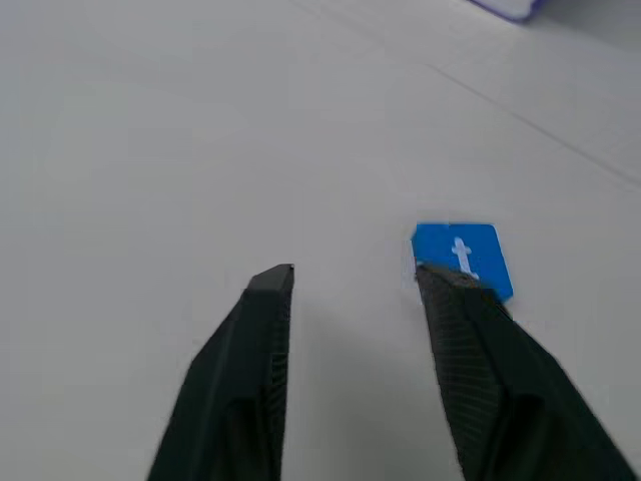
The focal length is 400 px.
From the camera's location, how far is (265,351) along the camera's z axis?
63mm

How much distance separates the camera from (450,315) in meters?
0.075

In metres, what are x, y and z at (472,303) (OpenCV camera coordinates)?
(0.028, 0.011, 0.071)

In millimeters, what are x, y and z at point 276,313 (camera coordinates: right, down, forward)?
(-7, 13, 70)

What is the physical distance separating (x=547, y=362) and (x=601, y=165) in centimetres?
18.8

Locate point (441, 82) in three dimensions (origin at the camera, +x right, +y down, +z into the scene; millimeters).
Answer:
(72, -91, 226)

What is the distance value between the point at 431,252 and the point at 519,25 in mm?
203

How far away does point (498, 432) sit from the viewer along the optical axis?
0.061 meters

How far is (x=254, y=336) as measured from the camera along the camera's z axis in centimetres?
6.6

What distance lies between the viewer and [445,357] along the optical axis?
0.079 meters

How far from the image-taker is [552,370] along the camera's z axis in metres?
0.061

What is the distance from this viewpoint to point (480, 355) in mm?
63

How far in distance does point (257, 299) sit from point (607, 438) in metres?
0.059

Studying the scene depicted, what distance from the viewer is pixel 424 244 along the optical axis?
0.151 metres

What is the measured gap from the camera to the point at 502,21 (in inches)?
10.23
